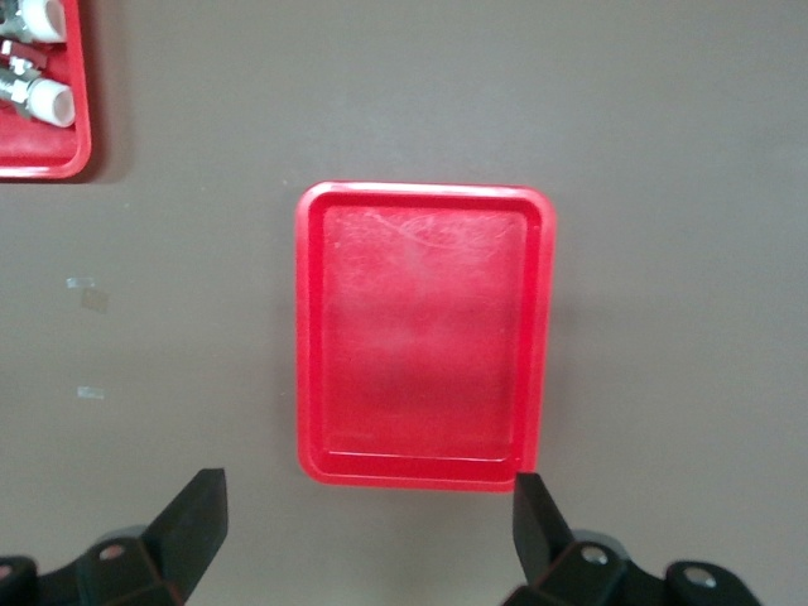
The left/right gap between the gripper fingers and the plain red tray @ 424,278 measures 0.033 meters right.
Counting only the direction the gripper points, the plain red tray @ 424,278 is ahead of the jaw tips by 0.377 meters.
From the wrist cam's viewpoint, getting the tool on the plain red tray @ 424,278 means going up.
